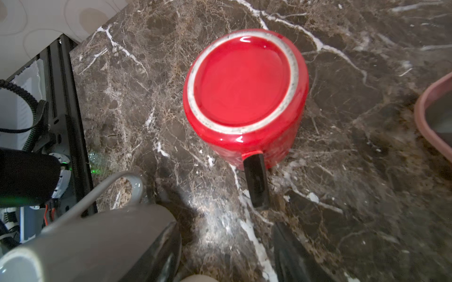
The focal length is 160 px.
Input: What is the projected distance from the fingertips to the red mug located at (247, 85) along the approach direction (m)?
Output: 0.038 m
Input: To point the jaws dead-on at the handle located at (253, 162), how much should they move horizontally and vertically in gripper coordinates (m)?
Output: right 0.018 m, up 0.034 m
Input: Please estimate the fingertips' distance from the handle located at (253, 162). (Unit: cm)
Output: 4.2 cm
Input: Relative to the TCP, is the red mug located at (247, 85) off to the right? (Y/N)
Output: Y
